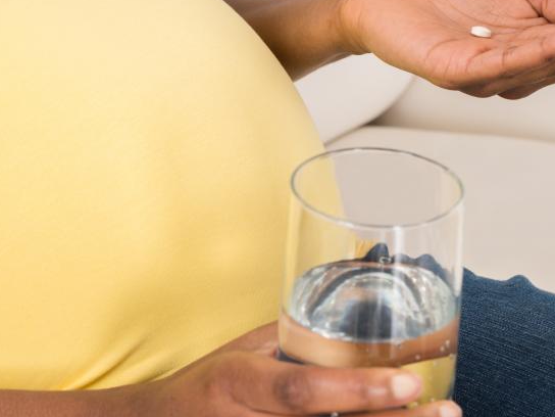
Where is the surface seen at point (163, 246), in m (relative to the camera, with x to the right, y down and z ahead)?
(-0.06, 0.02, 0.68)

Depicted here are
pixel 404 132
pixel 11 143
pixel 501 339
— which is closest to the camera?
pixel 11 143

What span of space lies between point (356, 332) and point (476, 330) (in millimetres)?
333

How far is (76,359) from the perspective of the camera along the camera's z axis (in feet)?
2.21

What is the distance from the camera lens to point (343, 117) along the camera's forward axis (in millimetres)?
1359

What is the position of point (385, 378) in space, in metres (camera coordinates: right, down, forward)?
(0.04, 0.07, 0.48)

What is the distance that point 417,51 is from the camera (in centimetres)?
76

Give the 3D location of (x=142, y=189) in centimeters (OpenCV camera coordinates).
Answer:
(-7, -1, 68)

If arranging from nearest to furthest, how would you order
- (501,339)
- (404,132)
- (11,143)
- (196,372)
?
(196,372) → (11,143) → (501,339) → (404,132)

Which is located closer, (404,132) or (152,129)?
(152,129)

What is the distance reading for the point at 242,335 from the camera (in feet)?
2.05

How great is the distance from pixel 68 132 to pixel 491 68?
9.4 inches

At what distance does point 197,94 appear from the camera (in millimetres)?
723

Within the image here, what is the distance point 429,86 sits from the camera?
1.45 metres

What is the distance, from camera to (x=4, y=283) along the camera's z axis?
0.66 metres

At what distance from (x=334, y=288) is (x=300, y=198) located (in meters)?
0.04

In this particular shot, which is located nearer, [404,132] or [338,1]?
[338,1]

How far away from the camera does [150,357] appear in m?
0.69

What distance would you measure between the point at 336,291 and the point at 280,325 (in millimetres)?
37

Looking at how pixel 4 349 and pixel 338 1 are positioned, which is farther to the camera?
pixel 338 1

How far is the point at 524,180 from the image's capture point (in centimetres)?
126

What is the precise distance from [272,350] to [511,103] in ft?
2.89

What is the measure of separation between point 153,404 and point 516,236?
65 cm
